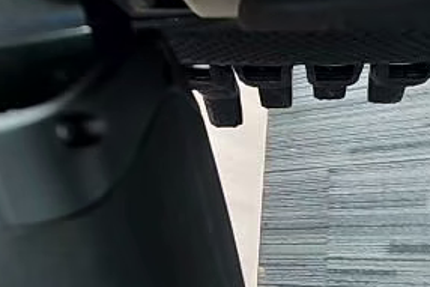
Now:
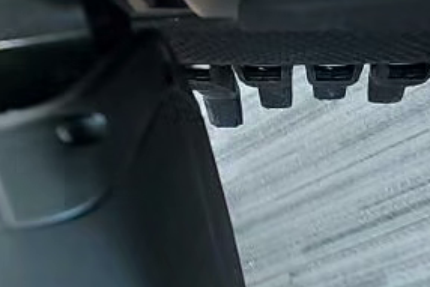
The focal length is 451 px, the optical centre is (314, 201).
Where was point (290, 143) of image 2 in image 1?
hidden
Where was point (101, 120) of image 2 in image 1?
on the gripper
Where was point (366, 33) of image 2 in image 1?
on the gripper
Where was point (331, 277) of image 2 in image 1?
[370, 182]
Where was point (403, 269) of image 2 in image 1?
out of view
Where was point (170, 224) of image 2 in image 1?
on the gripper
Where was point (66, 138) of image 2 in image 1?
on the gripper
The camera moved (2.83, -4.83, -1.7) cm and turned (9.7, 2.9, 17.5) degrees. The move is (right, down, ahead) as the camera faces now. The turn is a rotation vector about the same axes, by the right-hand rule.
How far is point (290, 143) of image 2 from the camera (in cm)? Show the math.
Same point in image 1: hidden, so can't triangulate
Depth ~ 72.7 cm
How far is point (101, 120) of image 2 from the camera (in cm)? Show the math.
Same point in image 1: it moves with the camera, so can't triangulate
Depth ~ 5.0 cm
